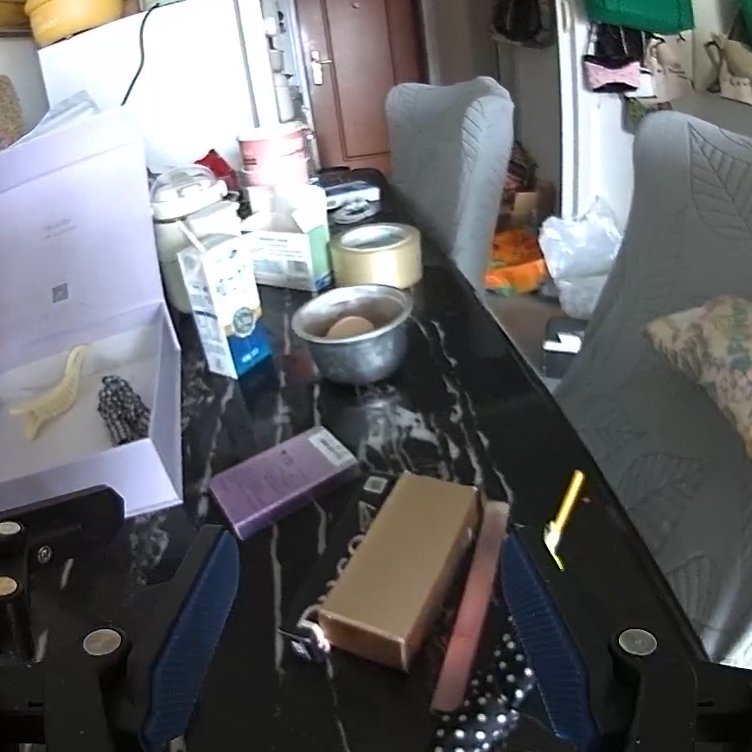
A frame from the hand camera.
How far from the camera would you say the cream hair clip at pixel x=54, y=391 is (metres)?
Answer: about 0.447 metres
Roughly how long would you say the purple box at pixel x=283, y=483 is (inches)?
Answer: about 3.7 inches
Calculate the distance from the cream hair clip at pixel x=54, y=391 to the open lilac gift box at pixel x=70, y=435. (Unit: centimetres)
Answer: about 5.8 centimetres
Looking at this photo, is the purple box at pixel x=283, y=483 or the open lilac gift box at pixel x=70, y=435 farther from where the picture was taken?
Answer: the open lilac gift box
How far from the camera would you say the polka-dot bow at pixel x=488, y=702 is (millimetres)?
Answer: about 192 millimetres
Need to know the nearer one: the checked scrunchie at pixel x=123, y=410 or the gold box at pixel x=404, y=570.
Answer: the gold box
